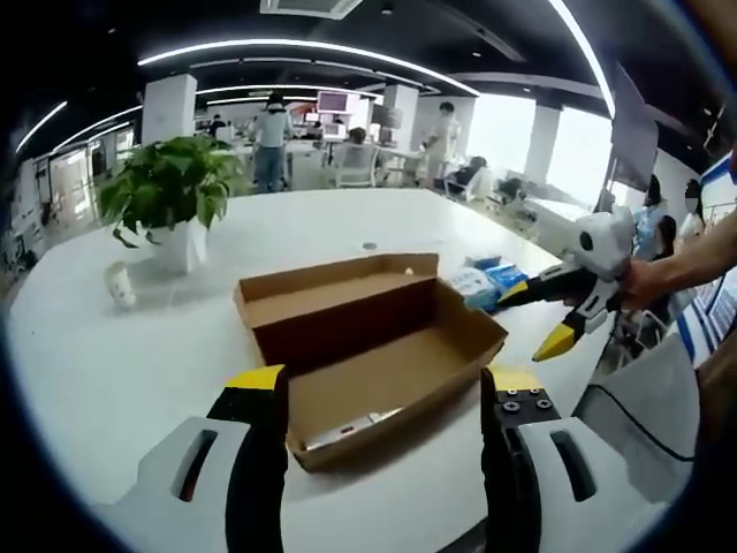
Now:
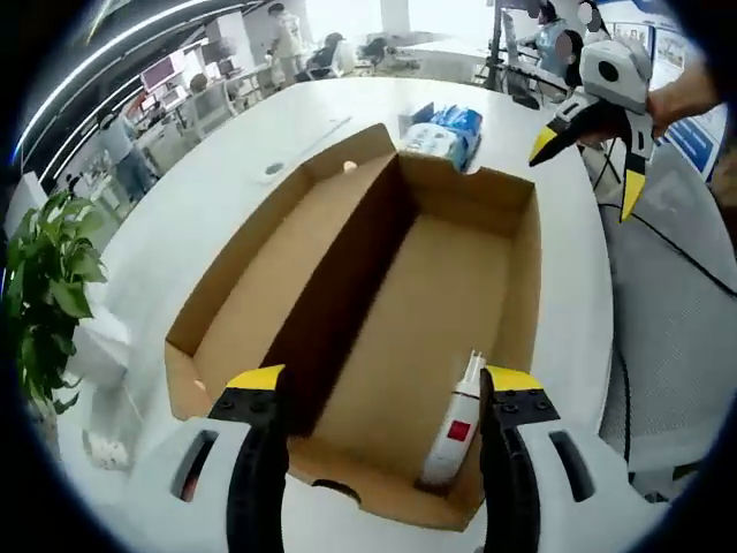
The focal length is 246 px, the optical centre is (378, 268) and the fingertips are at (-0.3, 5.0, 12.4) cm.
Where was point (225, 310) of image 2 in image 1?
[282, 297]
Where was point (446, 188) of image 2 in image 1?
[452, 313]
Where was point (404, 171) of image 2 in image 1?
[434, 291]
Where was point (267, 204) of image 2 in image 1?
[347, 263]
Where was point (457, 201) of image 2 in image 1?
[453, 324]
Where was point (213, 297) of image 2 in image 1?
[281, 286]
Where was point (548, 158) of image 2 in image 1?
[516, 305]
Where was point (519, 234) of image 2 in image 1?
[474, 360]
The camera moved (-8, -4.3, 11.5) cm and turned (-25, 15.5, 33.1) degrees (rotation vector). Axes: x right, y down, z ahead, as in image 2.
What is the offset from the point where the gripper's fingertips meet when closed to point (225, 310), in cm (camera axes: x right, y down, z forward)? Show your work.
Match in image 1: (282, 297)
Lens distortion: large, but it has little effect on this depth
With the camera's turn undone = (282, 297) rotated by (25, -15.5, -33.1) degrees = (204, 266)
Shift in y = 266 - 310 = -44 px
Pixels from centre = 266 - 268 = -2 px
Depth = (focal length * move down - pixels from centre * move ahead) / shift = (246 * (-4.3) - (-2) * 11.5) / (-44) = (-1057.8 - (-23)) / (-44) = -1034.8 / (-44) = 23.5 cm
Right of the camera ≈ -17.3 cm
Down from the camera ≈ 4.8 cm
From the fingertips = (right, down, depth) - fingertips = (-17.3, 4.8, 23.5) - (-0.3, 5.0, 12.4) = (-17.0, -0.2, 11.1) cm
Would the fingertips close on that exact spot? no
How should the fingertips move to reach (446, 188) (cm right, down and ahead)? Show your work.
Match in image 1: (452, 313)
Lens distortion: small
With the camera's turn undone = (452, 313) rotated by (25, -15.5, -33.1) degrees = (369, 180)
Shift in x = 369 - 446 = -77 px
Pixels from centre = 369 - 378 = -9 px
Depth = (focal length * move right - pixels from centre * move ahead) / shift = (246 * (-8) - (-9) * 11.5) / (-77) = (-1968 - (-103.5)) / (-77) = -1864.5 / (-77) = 24.2 cm
Right of the camera ≈ 7.1 cm
Down from the camera ≈ -8.5 cm
From the fingertips = (right, down, depth) - fingertips = (7.1, -8.5, 24.2) - (-0.3, 5.0, 12.4) = (7.4, -13.5, 11.8) cm
Would the fingertips close on that exact spot? no
